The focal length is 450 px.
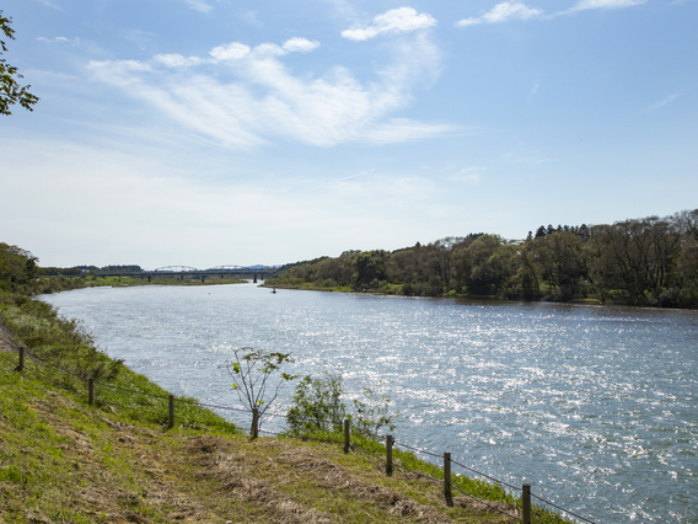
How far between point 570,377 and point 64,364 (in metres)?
36.1

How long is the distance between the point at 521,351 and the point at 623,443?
2606 centimetres

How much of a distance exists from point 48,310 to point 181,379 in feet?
121

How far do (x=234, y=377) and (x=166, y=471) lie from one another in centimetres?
2260

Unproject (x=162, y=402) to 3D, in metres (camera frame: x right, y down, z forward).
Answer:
(-9.64, 7.28, 23.41)

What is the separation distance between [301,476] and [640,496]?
42.9 feet

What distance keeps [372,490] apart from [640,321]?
235 feet

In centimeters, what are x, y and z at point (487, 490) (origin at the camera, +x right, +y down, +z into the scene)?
(441, 727, 1443)

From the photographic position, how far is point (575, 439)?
22674 millimetres

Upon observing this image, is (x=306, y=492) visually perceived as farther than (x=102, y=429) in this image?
No

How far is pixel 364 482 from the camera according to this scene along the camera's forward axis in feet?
43.0

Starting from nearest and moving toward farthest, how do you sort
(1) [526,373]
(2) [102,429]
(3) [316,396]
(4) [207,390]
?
1. (2) [102,429]
2. (3) [316,396]
3. (4) [207,390]
4. (1) [526,373]

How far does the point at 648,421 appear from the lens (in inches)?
995

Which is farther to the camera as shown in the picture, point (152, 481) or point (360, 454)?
point (360, 454)

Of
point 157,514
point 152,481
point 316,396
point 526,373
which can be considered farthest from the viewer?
point 526,373

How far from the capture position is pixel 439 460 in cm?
2027

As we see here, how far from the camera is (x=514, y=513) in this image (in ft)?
39.3

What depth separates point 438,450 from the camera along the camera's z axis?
21.3m

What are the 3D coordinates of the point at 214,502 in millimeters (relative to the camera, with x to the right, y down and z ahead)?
(-3469, 6191, 11658)

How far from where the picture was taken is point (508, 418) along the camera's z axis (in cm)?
2581

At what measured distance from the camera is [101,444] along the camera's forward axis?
13.9 meters

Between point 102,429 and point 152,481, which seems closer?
point 152,481

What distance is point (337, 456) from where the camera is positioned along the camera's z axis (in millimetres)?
16033
